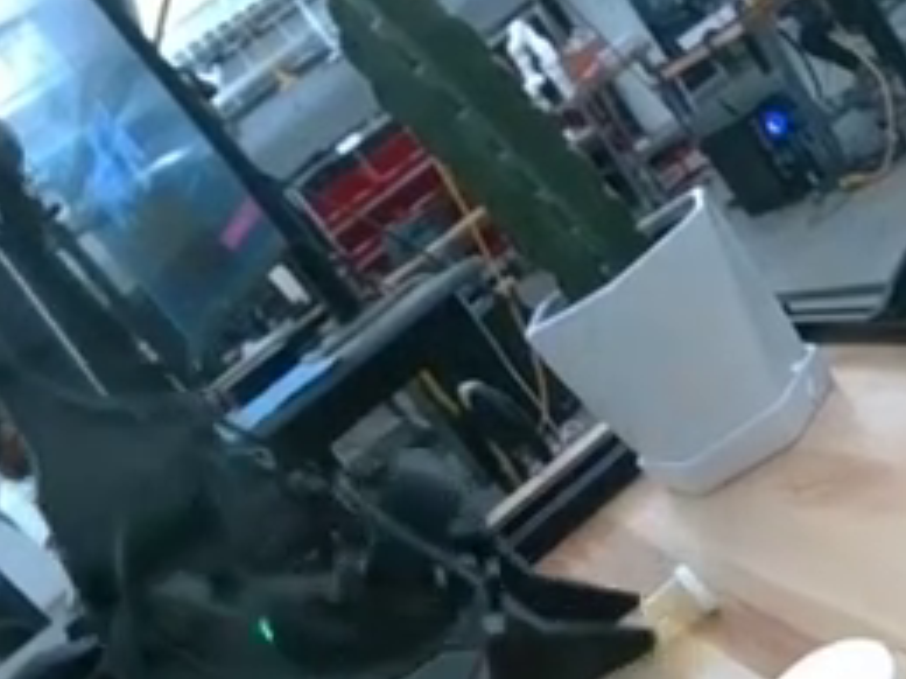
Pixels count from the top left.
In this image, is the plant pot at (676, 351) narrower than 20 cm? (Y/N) Y
